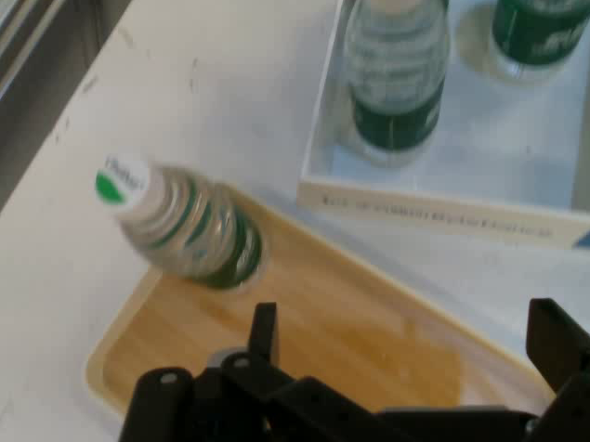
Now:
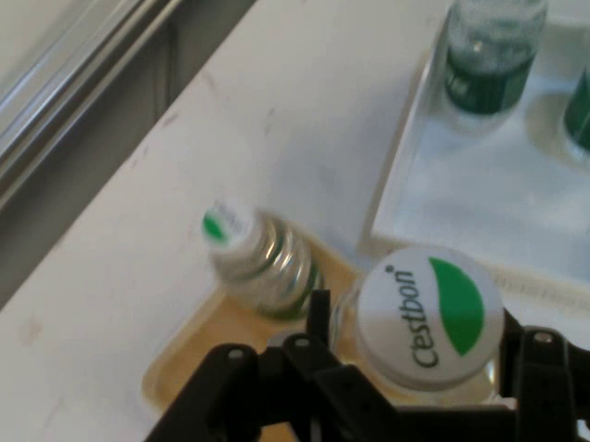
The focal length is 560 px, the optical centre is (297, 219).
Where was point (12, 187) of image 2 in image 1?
out of view
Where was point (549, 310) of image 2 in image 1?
[499, 235]
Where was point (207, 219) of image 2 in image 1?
[100, 180]
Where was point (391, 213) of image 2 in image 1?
[326, 157]
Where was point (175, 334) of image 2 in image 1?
[117, 317]
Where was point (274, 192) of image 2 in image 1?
[204, 153]
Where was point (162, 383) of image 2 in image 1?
[109, 370]
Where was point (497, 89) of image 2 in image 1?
hidden
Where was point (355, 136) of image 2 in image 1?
[282, 82]
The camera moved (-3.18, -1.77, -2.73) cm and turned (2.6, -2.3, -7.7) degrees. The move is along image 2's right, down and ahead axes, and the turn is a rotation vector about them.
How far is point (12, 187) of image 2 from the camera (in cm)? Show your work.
Match in image 1: out of view, so can't triangulate
Depth by eye: about 59.2 cm
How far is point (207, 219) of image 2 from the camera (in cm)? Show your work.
Match in image 1: (100, 180)
Lens distortion: small
Corrected for the turn = (100, 180) rotated by (-2.6, 2.3, 7.7) degrees = (131, 182)
Shift in x = 131 - 207 = -76 px
Pixels from centre = 131 - 297 = -166 px
Depth = (focal length * move right - pixels from centre * move ahead) / shift = (560 * (-3.18) - (-166) * (-2.73)) / (-76) = (-1780.8 - 453.18) / (-76) = -2233.98 / (-76) = 29.4 cm
